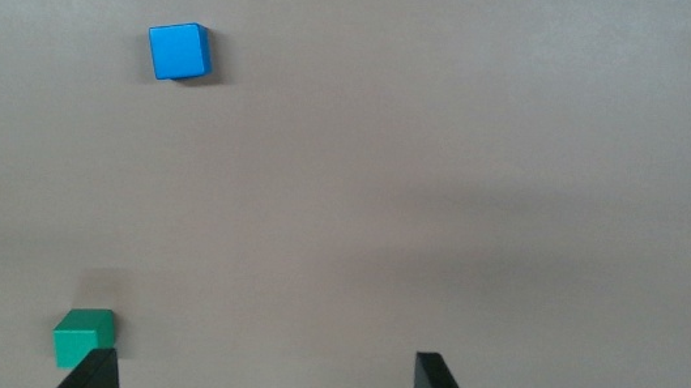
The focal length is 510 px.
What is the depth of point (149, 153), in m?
0.557
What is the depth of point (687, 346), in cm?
63.1
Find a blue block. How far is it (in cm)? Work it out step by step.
Position in the image: (180, 55)
Edges: (152, 54), (208, 48)
Size in pixels = sqrt((208 - 152)^2 + (54 - 48)^2) = 56 px
True size ≈ 5.3 cm
Distance = focal length * true size / size in pixels = 510 * 5.3 / 56 = 48.3 cm
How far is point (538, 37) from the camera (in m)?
0.540
